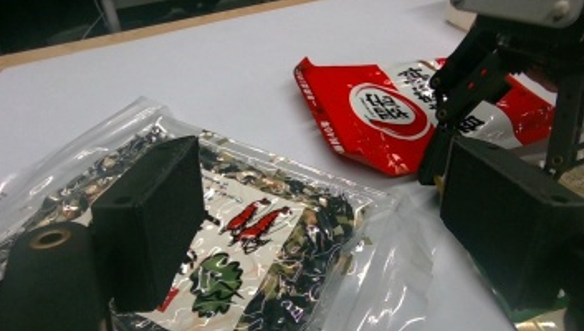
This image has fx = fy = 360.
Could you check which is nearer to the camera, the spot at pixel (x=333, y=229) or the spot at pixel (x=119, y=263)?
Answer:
The spot at pixel (x=119, y=263).
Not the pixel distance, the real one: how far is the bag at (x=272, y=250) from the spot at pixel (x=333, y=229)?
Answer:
About 0.040m.
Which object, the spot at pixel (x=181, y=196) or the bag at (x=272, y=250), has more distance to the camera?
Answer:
The bag at (x=272, y=250).
